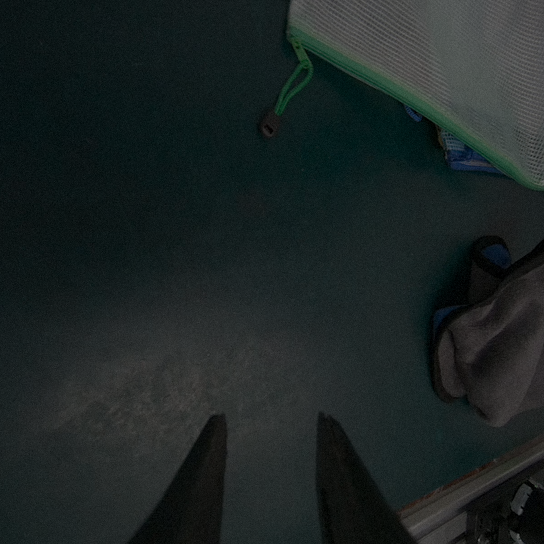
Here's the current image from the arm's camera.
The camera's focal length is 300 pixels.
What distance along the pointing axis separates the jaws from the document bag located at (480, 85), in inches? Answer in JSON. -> {"result_in": 9.4}
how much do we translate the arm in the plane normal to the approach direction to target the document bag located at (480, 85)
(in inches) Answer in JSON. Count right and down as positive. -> {"right_in": 6.9, "down_in": -4.0}
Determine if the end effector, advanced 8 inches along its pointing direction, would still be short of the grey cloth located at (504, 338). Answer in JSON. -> {"result": false}
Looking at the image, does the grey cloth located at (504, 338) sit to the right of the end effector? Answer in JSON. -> {"result": true}
